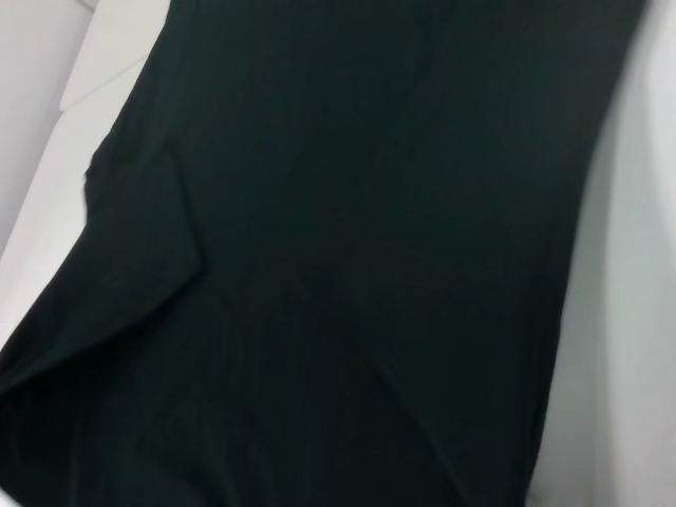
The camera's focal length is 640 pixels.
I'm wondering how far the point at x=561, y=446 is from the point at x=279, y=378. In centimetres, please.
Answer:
15.5
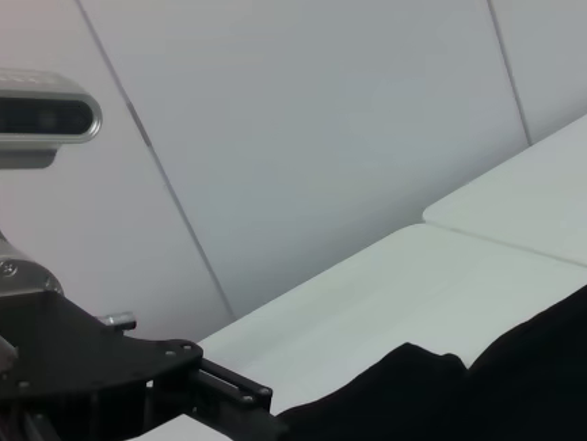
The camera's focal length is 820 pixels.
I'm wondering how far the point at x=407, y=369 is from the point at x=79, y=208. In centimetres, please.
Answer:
37.5
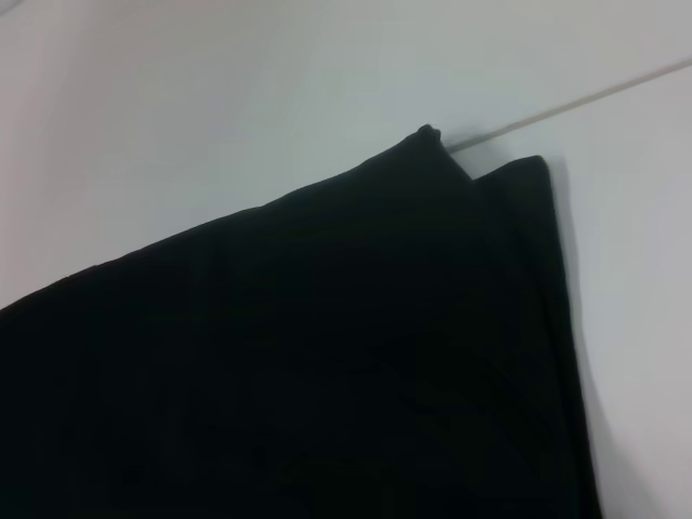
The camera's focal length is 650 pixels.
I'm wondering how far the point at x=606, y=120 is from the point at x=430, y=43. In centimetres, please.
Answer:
13.6
